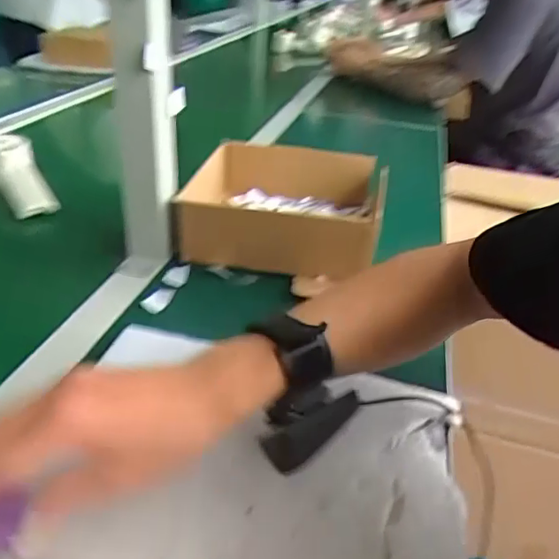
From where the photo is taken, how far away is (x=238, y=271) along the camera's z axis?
1.896ft

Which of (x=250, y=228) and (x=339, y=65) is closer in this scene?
(x=250, y=228)

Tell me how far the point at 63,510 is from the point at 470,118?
123.6 cm

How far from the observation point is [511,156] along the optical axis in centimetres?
132.9

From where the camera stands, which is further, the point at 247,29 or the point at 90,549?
the point at 247,29

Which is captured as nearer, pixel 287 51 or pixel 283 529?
pixel 283 529

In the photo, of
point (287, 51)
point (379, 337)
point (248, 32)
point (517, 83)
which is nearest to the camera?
point (379, 337)

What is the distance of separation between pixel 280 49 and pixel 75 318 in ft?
5.107

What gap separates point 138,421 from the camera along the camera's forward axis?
10.98 inches

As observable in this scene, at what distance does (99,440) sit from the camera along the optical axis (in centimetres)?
27.6

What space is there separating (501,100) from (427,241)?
414 millimetres

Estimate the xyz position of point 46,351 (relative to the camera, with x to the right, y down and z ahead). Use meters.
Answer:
(-0.193, 0.060, 0.458)

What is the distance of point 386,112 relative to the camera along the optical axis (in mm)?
1163

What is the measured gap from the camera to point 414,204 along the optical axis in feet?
3.502

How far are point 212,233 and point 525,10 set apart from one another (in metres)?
1.035

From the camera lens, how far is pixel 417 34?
7.871ft

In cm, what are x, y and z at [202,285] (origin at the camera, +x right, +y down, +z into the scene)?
(-7.9, 0.6, 56.3)

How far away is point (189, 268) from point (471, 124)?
97.6 cm

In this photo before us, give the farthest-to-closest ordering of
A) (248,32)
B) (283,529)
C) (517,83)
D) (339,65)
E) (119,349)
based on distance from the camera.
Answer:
1. (248,32)
2. (339,65)
3. (517,83)
4. (119,349)
5. (283,529)

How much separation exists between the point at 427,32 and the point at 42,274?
237.4cm

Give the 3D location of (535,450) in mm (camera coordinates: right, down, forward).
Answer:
(421, 281, 908)

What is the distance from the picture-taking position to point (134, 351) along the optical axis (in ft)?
1.497

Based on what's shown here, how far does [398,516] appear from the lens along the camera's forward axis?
0.338 m
